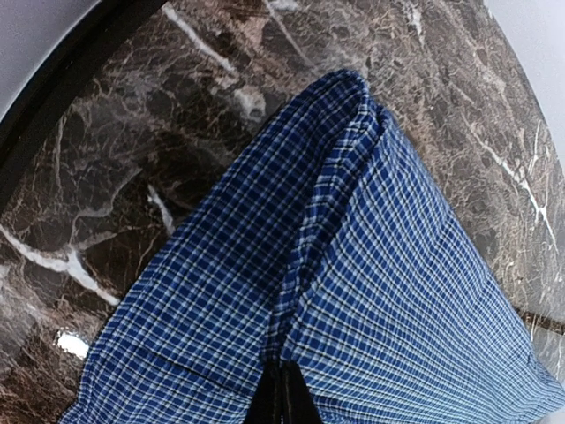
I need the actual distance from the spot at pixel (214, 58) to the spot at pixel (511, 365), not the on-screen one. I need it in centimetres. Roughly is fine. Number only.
35
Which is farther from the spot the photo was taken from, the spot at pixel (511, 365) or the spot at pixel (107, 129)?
spot at pixel (511, 365)
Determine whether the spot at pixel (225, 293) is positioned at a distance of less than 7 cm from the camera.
No
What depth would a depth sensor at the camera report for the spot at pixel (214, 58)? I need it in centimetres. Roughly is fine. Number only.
12
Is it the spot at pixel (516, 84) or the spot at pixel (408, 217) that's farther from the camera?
spot at pixel (516, 84)
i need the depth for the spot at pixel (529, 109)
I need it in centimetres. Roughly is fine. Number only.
21
